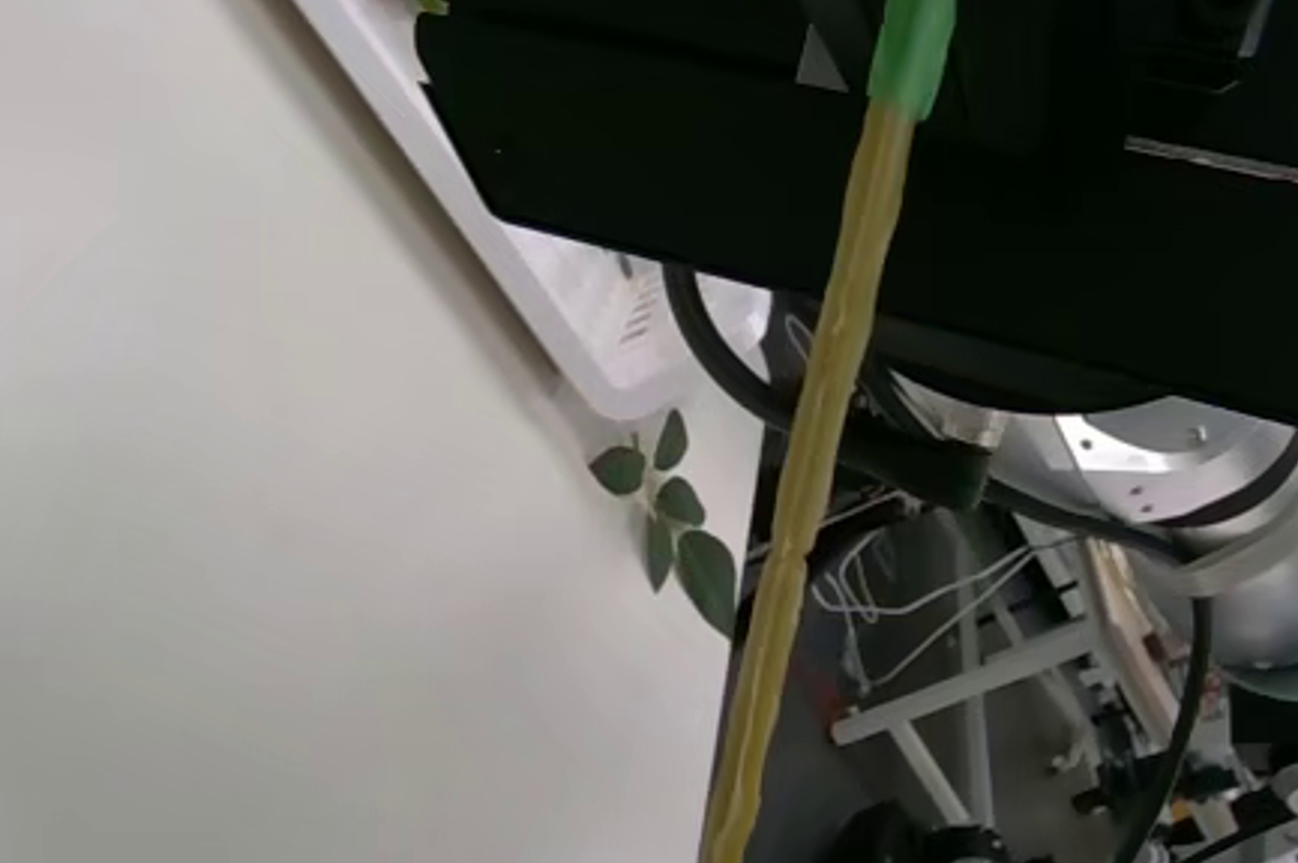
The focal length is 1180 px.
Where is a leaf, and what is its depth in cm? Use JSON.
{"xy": [705, 570], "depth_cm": 72.2}
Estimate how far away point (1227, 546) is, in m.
0.332
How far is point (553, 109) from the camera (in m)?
0.118
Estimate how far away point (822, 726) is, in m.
2.803
